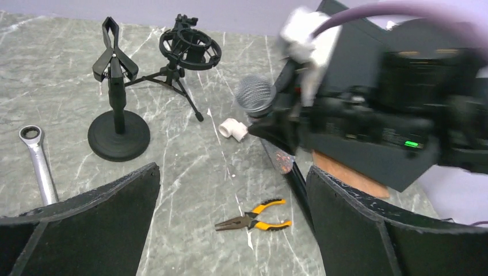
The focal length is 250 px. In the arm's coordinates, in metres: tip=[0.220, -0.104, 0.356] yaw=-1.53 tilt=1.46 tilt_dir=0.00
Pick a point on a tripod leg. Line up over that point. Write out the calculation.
Tripod leg: pixel (198, 116)
Where the gripper would land: (163, 249)
Error right in the picture ≈ 0.025 m
Error up in the picture ≈ 0.280 m
Picture right, in the arm's axes = (cos(yaw), sin(yaw)) = (cos(-1.53), sin(-1.53)) = (0.041, -0.999)
Picture up, in the arm's axes = (-sin(yaw), cos(yaw)) = (0.999, 0.041)
Move = error right × picture right + error up × picture up = 0.025 × (0.041, -0.999) + 0.280 × (0.999, 0.041) = (0.281, -0.013) m
Goal = tip + move = (0.220, -0.104) + (0.281, -0.013) = (0.501, -0.117) m
Length of the move = √(0.281² + (-0.013)²) = 0.281 m
Lined up already (within 0.02 m)? 0.281 ≥ 0.02, so no
